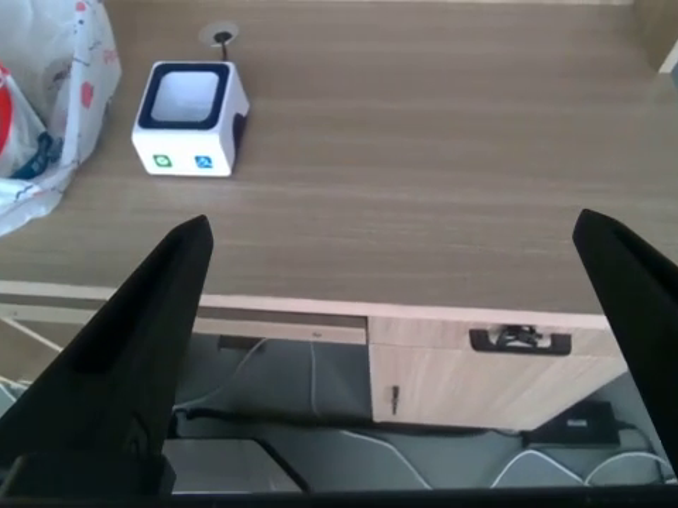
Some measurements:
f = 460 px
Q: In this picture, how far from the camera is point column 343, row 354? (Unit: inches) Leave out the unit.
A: 43.0
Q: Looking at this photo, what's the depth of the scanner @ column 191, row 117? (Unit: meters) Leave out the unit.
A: 0.469
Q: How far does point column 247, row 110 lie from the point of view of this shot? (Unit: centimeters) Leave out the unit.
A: 54.8
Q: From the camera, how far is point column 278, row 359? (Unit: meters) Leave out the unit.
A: 1.080
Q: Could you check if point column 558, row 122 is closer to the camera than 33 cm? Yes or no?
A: No.
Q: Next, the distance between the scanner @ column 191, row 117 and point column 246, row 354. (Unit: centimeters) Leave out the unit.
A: 72.9
